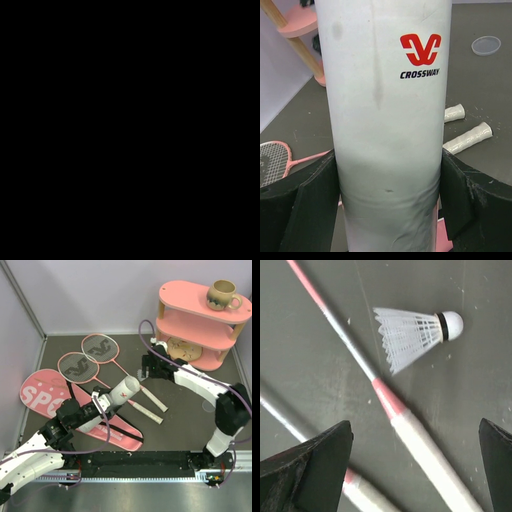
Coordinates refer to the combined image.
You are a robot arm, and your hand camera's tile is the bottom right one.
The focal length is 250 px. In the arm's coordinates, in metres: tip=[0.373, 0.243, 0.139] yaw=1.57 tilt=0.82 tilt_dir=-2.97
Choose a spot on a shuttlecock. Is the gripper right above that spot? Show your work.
Shuttlecock: pixel (416, 335)
Spot straight below the gripper: (437, 403)
Gap right in the picture ≈ -0.016 m
Gap up in the picture ≈ 0.065 m
Picture right, in the arm's axes = (cos(yaw), sin(yaw)) = (cos(1.57), sin(1.57)) = (0.001, 1.000)
Picture up, in the arm's axes = (-sin(yaw), cos(yaw)) = (-1.000, 0.001)
Move = gap right × picture right + gap up × picture up = -0.016 × (0.001, 1.000) + 0.065 × (-1.000, 0.001) = (-0.065, -0.016) m
New position = tip + move = (0.373, 0.243) + (-0.065, -0.016) = (0.308, 0.227) m
Distance to move = √((-0.065)² + (-0.016)²) = 0.067 m
Lined up (within 0.02 m)? 0.067 ≥ 0.02, so no
